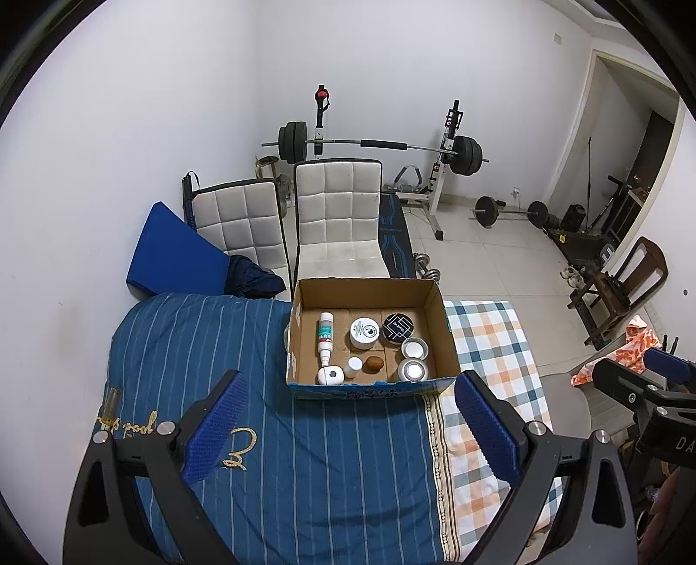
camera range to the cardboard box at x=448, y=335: 55 cm
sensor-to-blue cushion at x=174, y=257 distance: 76 cm
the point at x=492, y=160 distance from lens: 204 cm
